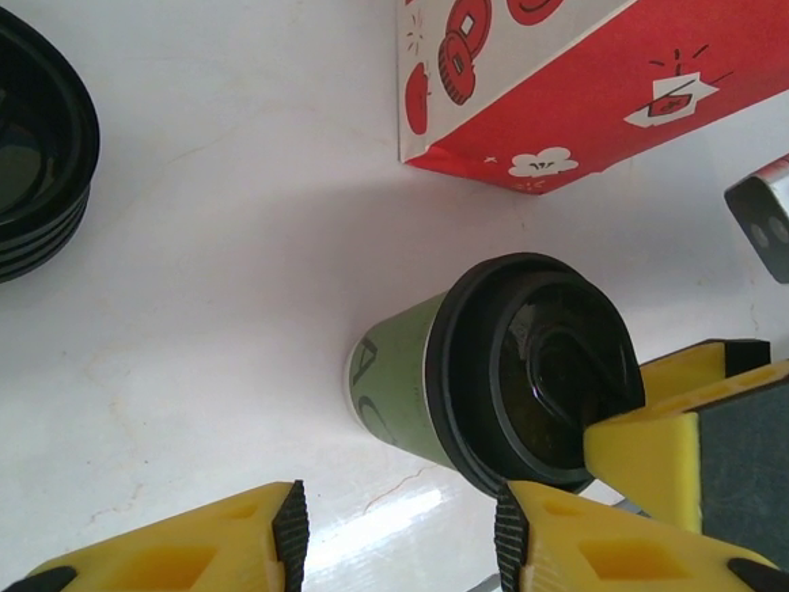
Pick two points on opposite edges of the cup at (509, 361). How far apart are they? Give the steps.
Actual span ≈ 8.0 cm
Edge pixels: (439, 463), (572, 270)
Span in pixels = √((572 - 439)² + (463 - 270)²) = 234 px
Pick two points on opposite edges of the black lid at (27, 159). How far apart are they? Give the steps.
Actual span ≈ 7.6 cm
Edge pixels: (27, 25), (27, 243)
Span in pixels = 243 - 25 = 218 px
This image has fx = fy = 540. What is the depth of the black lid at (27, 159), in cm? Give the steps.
Depth = focal length × actual span / span in pixels = 540 × 7.6 / 218 = 18.8 cm
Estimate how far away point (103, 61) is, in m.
0.237
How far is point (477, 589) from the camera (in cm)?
29.3
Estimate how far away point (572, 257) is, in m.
0.367
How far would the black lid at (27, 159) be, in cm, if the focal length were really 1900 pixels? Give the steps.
Depth = focal length × actual span / span in pixels = 1900 × 7.6 / 218 = 66.2 cm
